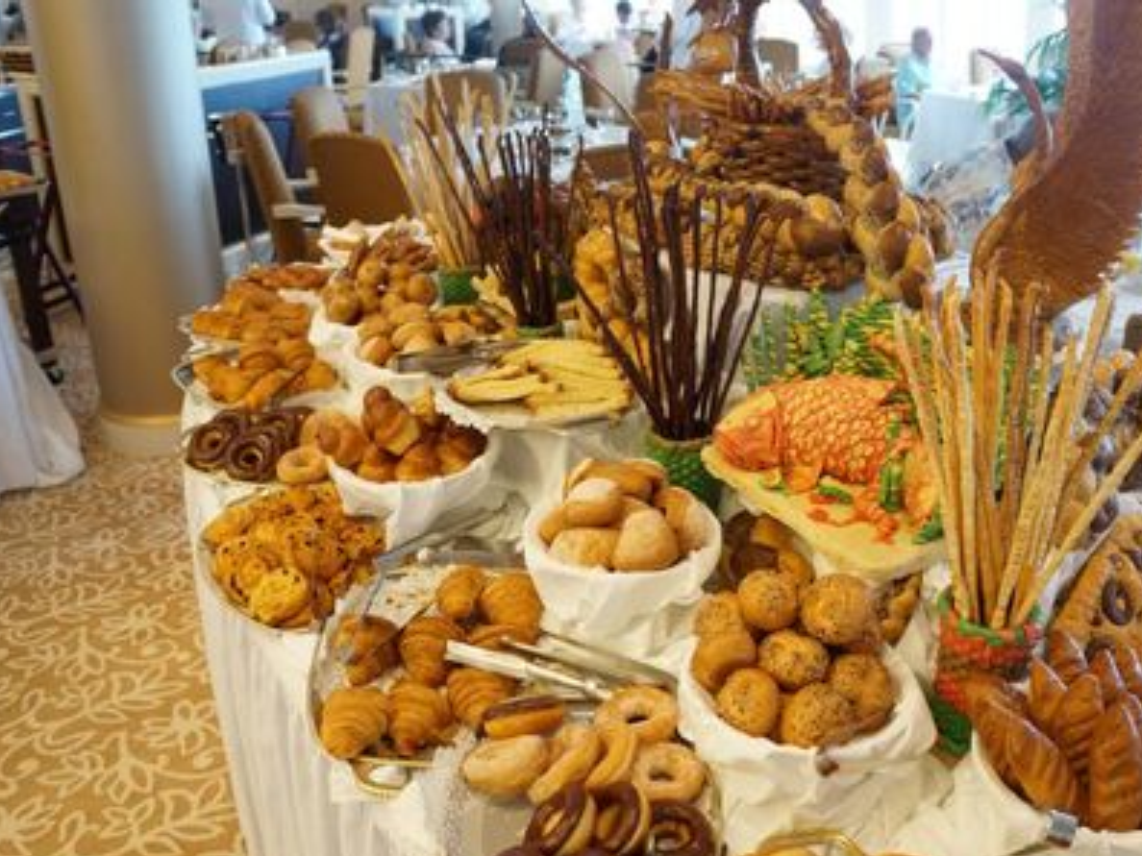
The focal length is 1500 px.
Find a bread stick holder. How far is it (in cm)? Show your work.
Location: (967, 661)
Endpoints: (941, 747), (996, 629)
Apparent span = √((996 − 941)² + (747 − 629)²) = 130 px
Actual span ≈ 13.5 cm
Distance = focal length × actual span / apparent span = 1500 × 13.5 / 130 = 155.8 cm
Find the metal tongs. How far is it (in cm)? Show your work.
Location: (563, 664)
Endpoints: (448, 649), (673, 681)
Apparent span = √((673 − 448)² + (681 − 649)²) = 227 px
Actual span ≈ 26.5 cm
Distance = focal length × actual span / apparent span = 1500 × 26.5 / 227 = 175.1 cm
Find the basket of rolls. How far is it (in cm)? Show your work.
Location: (803, 710)
Endpoints: (742, 580), (875, 843)
Apparent span = √((875 − 742)² + (843 − 580)²) = 295 px
Actual span ≈ 29.9 cm
Distance = focal length × actual span / apparent span = 1500 × 29.9 / 295 = 152.0 cm
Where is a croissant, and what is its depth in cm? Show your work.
Location: (1117, 773)
Endpoints: (1117, 704), (1117, 831)
Apparent span = 831 − 704 = 127 px
Actual span ≈ 11.6 cm
Distance = focal length × actual span / apparent span = 1500 × 11.6 / 127 = 137.0 cm
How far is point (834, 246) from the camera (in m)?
2.21
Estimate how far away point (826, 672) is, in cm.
154.0
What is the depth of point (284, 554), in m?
2.02
